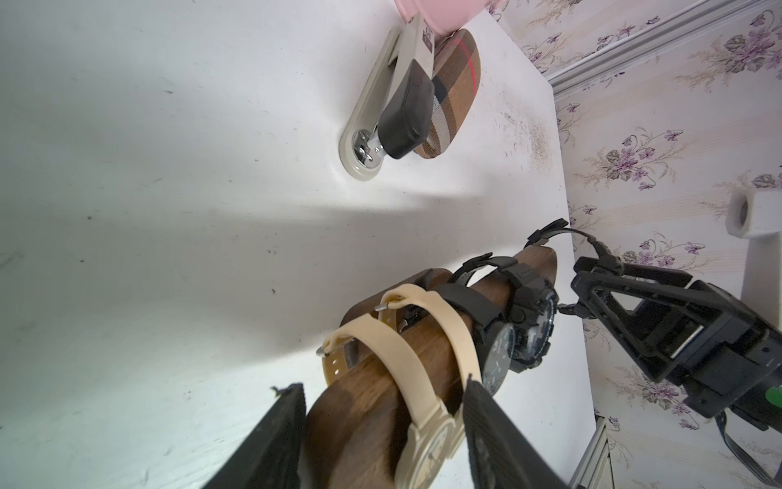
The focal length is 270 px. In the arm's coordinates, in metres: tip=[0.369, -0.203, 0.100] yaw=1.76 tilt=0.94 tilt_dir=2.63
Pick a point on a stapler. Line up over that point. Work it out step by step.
Stapler: pixel (389, 121)
Where the gripper would land: (386, 396)
Error right in the image ≈ 0.037 m
Error up in the image ≈ 0.135 m
Image right, in the arm's axes = (cos(yaw), sin(yaw)) = (cos(1.76), sin(1.76)) = (-0.188, 0.982)
Image up, in the arm's axes = (-sin(yaw), cos(yaw)) = (-0.982, -0.188)
Move = error right × image right + error up × image up = 0.037 × (-0.188, 0.982) + 0.135 × (-0.982, -0.188) = (-0.140, 0.011) m
Goal = tip + move = (0.369, -0.203) + (-0.140, 0.011) = (0.229, -0.192) m
Length of the move = √((-0.140)² + 0.011²) = 0.140 m
Lined up before the move (within 0.02 m)? 0.140 ≥ 0.02, so no
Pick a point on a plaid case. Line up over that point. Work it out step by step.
Plaid case: pixel (457, 60)
Where the gripper would land: (386, 396)
Error right in the image ≈ 0.131 m
Error up in the image ≈ 0.240 m
Image right, in the arm's axes = (cos(yaw), sin(yaw)) = (cos(1.76), sin(1.76)) = (-0.188, 0.982)
Image up, in the arm's axes = (-sin(yaw), cos(yaw)) = (-0.982, -0.188)
Move = error right × image right + error up × image up = 0.131 × (-0.188, 0.982) + 0.240 × (-0.982, -0.188) = (-0.260, 0.084) m
Goal = tip + move = (0.369, -0.203) + (-0.260, 0.084) = (0.109, -0.119) m
Length of the move = √((-0.260)² + 0.084²) = 0.273 m
Lined up before the move (within 0.02 m)? 0.273 ≥ 0.02, so no
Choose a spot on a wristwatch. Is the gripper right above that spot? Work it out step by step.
Wristwatch: pixel (493, 330)
Where the gripper would land: (386, 396)
Error right in the image ≈ 0.072 m
Error up in the image ≈ 0.016 m
Image right, in the arm's axes = (cos(yaw), sin(yaw)) = (cos(1.76), sin(1.76)) = (-0.188, 0.982)
Image up, in the arm's axes = (-sin(yaw), cos(yaw)) = (-0.982, -0.188)
Move = error right × image right + error up × image up = 0.072 × (-0.188, 0.982) + 0.016 × (-0.982, -0.188) = (-0.029, 0.068) m
Goal = tip + move = (0.369, -0.203) + (-0.029, 0.068) = (0.340, -0.135) m
Length of the move = √((-0.029)² + 0.068²) = 0.074 m
Lined up (within 0.02 m)? 0.074 ≥ 0.02, so no
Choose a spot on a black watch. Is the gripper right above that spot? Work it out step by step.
Black watch: pixel (533, 302)
Where the gripper would land: (386, 396)
Error right in the image ≈ 0.120 m
Error up in the image ≈ 0.029 m
Image right, in the arm's axes = (cos(yaw), sin(yaw)) = (cos(1.76), sin(1.76)) = (-0.188, 0.982)
Image up, in the arm's axes = (-sin(yaw), cos(yaw)) = (-0.982, -0.188)
Move = error right × image right + error up × image up = 0.120 × (-0.188, 0.982) + 0.029 × (-0.982, -0.188) = (-0.051, 0.112) m
Goal = tip + move = (0.369, -0.203) + (-0.051, 0.112) = (0.318, -0.091) m
Length of the move = √((-0.051)² + 0.112²) = 0.123 m
Lined up (within 0.02 m)? 0.123 ≥ 0.02, so no
